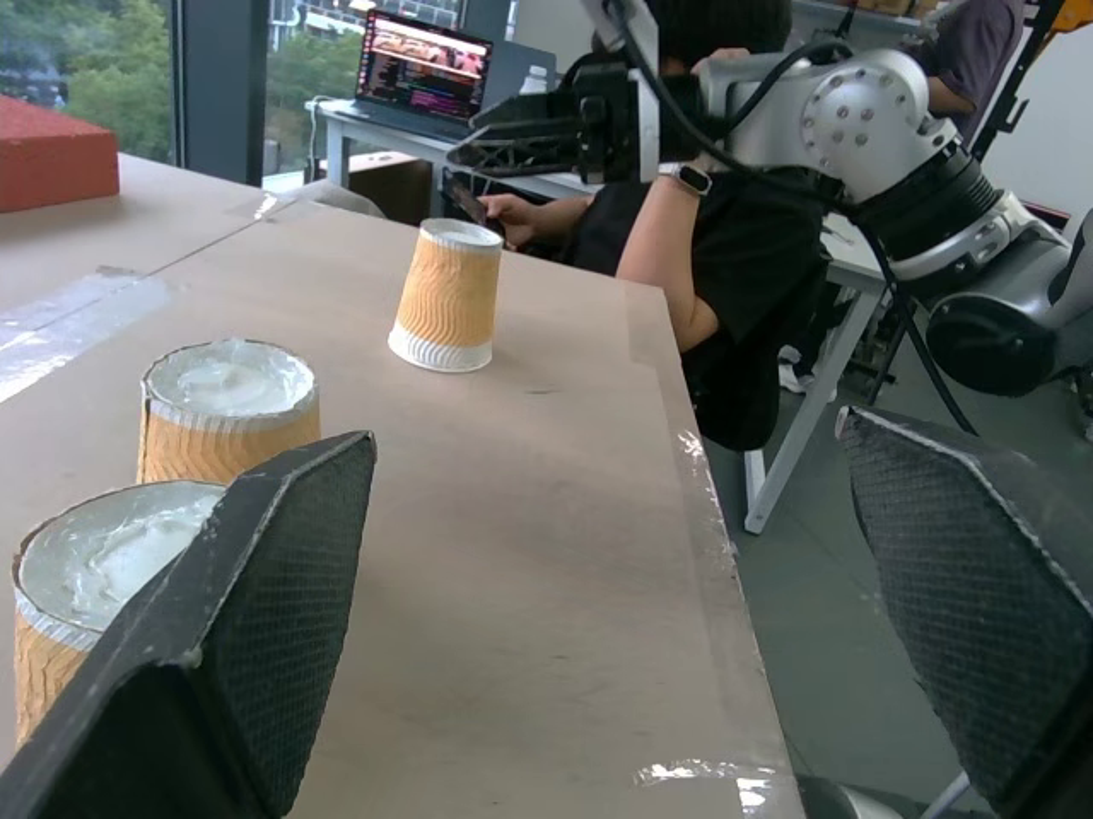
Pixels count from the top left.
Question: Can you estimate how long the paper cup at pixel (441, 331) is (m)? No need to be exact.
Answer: 0.10 meters.

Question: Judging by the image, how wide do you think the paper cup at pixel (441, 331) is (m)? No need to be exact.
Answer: 0.06 meters.

